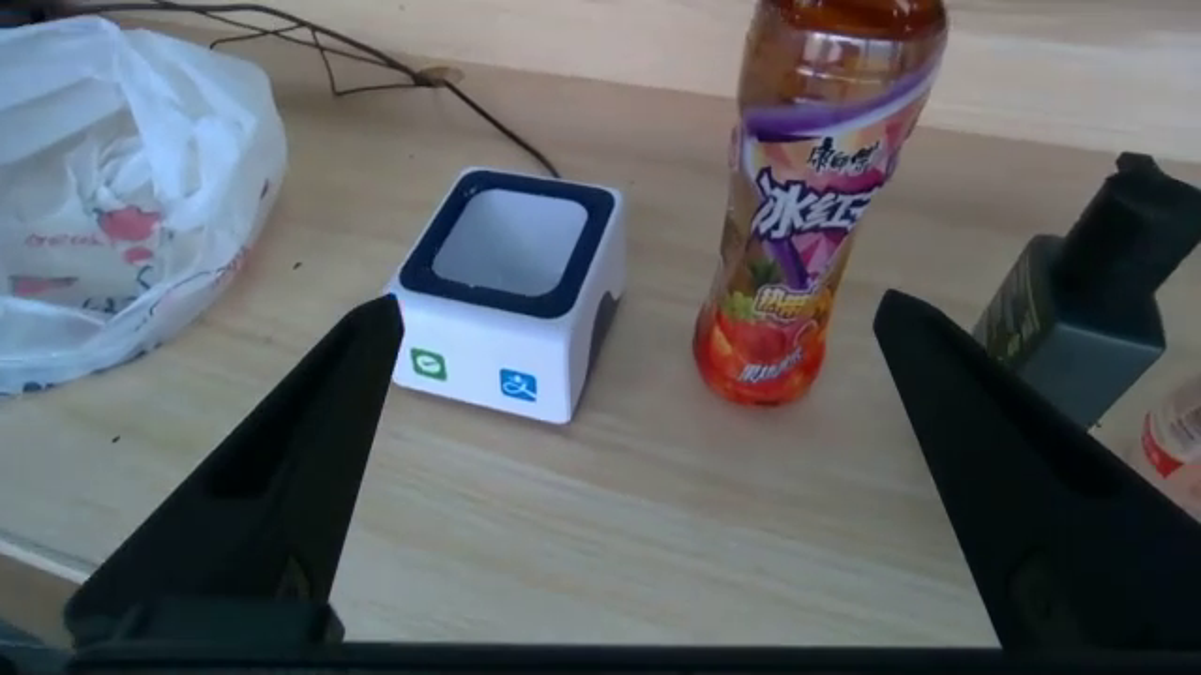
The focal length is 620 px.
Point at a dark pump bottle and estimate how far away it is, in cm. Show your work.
Position in the image: (1070, 327)
Edge pixels: (1050, 236), (1163, 327)
Span in the image = sqrt((1163 - 1050)**2 + (327 - 236)**2) = 145 px
Physical span ~ 4.9 cm
Distance from the camera = focal length * physical span / span in the image = 620 * 4.9 / 145 = 21.0 cm
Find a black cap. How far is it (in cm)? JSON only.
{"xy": [1132, 240], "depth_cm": 19.4}
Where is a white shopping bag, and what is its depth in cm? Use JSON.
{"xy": [143, 147], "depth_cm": 45.3}
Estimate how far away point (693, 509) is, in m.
0.273
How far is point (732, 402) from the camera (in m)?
0.313
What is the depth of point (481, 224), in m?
0.312
